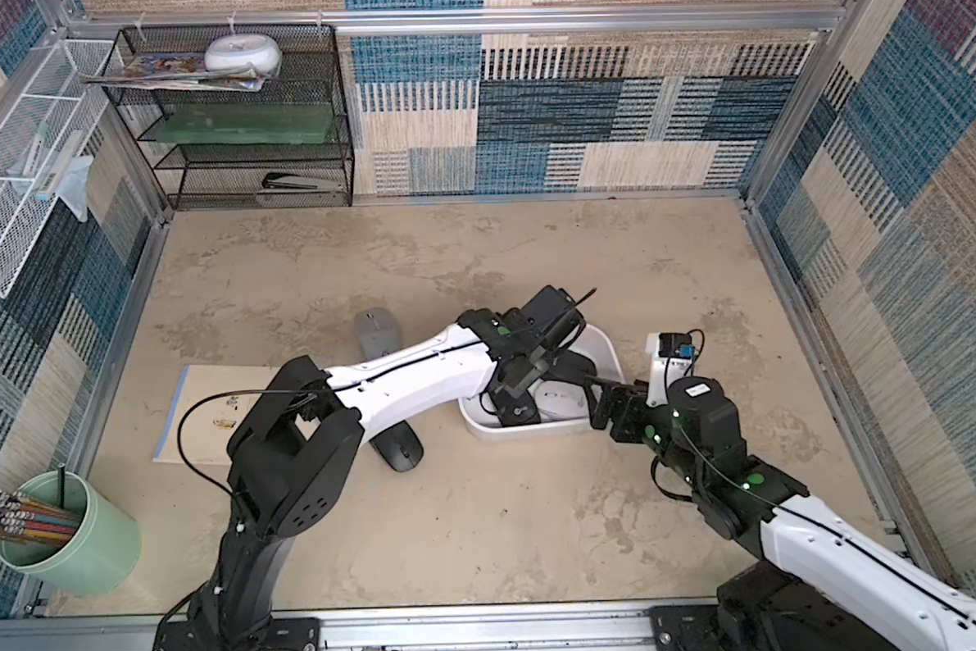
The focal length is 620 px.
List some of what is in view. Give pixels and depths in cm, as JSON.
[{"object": "black mesh shelf rack", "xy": [254, 114], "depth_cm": 109.2}, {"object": "green board on shelf", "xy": [242, 124], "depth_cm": 98.6}]
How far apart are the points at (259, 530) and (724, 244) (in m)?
0.965
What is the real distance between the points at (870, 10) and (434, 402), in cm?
89.8
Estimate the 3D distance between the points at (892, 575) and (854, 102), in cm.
74.6
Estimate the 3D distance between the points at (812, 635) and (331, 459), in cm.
49.3
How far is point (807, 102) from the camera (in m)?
1.080
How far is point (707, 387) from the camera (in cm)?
66.4
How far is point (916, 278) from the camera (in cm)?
85.8
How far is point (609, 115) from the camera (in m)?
1.133
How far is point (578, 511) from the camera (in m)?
0.858
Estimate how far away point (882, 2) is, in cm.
91.1
